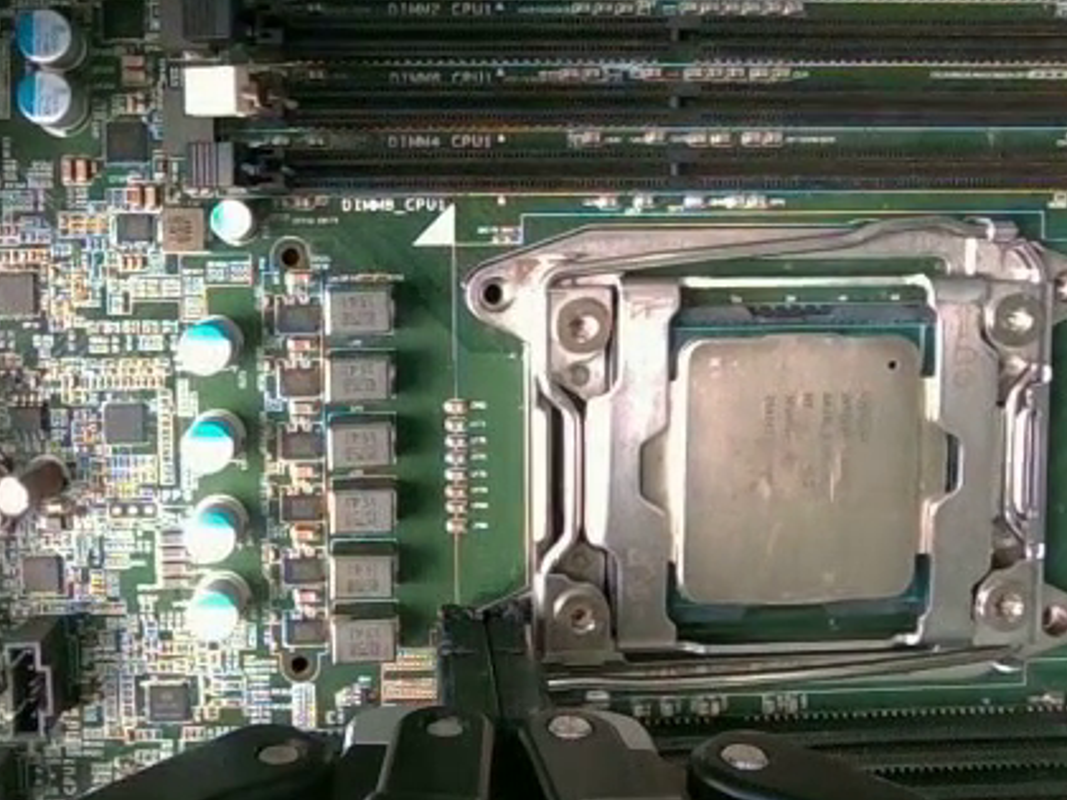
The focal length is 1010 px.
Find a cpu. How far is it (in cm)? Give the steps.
Position in the image: (806, 466)
Edge pixels: (795, 336), (795, 603)
Size in the image = 603 - 336 = 267 px
True size ≈ 4.3 cm
Distance = focal length · true size / size in the image = 1010 · 4.3 / 267 = 16.3 cm
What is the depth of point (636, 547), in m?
0.159
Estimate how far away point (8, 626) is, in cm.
16.3
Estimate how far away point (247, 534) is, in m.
0.163
